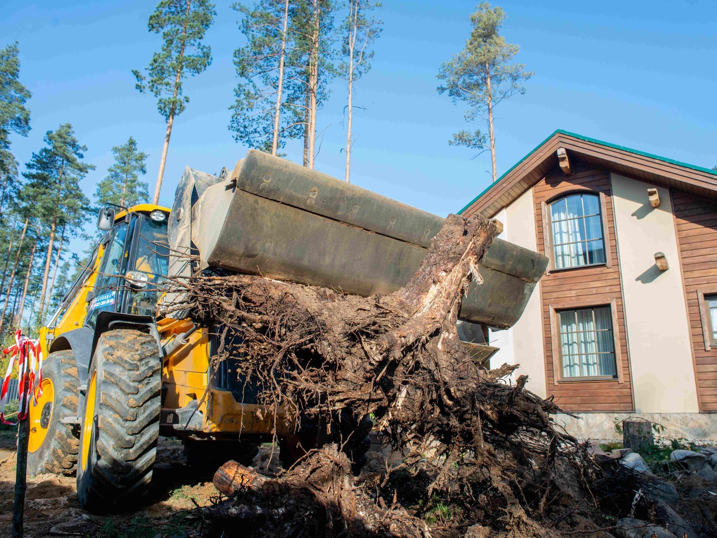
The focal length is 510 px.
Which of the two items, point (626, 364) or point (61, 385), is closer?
point (61, 385)

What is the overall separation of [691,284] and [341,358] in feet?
28.5

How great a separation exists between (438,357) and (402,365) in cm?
26

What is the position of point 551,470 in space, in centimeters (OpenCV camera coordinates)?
(121, 126, 318)

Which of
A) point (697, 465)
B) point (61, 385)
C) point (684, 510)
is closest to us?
point (684, 510)

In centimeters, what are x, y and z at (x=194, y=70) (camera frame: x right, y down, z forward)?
(-628, -762, 1989)

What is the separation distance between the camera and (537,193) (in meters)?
11.7

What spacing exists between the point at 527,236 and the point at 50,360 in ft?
31.0

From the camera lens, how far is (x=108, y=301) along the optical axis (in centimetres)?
519

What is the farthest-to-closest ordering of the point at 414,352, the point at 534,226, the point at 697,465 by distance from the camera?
the point at 534,226, the point at 697,465, the point at 414,352

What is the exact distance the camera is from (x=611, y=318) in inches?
403

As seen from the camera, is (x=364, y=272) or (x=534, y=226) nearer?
(x=364, y=272)

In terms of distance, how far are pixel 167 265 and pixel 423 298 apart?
2734 millimetres

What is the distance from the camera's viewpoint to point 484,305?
4.89 meters

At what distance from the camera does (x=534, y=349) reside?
426 inches

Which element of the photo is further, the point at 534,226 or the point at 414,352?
the point at 534,226

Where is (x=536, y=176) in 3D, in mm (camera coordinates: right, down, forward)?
(4073, -2109, 11673)

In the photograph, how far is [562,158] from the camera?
36.5 ft

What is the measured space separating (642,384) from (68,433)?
9.23 metres

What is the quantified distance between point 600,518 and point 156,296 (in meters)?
4.20

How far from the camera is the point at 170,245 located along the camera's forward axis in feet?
14.4

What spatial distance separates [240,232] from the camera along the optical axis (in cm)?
362

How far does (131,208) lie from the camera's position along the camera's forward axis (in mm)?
5285
